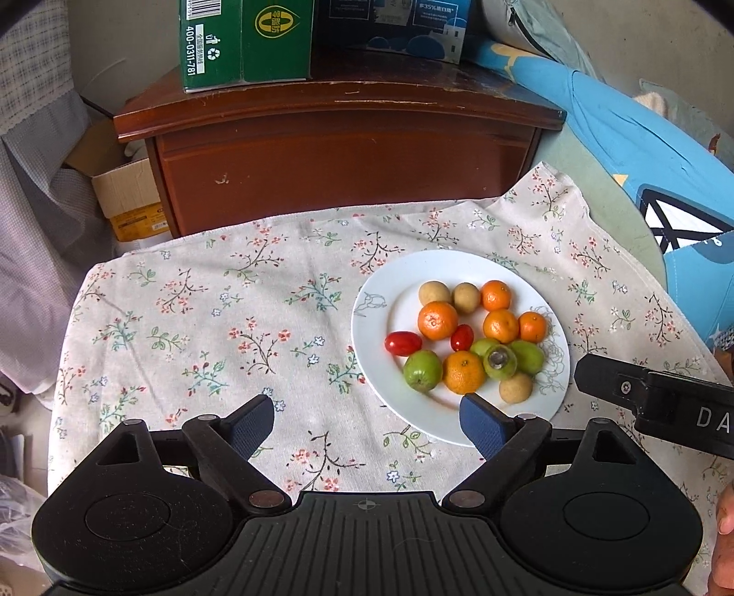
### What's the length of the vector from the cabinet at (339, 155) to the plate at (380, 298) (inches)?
roughly 6.2 in

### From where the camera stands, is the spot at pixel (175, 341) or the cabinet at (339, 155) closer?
the spot at pixel (175, 341)

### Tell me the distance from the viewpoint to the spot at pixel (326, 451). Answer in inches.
roughly 9.0 in

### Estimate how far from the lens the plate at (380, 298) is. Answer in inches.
roughly 11.9 in

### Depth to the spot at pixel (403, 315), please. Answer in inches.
roughly 11.9 in

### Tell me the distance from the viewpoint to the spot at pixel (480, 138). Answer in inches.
roughly 13.6 in

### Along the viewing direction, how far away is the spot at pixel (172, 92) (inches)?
roughly 9.3 in

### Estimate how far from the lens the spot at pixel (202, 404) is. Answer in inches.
roughly 9.5 in

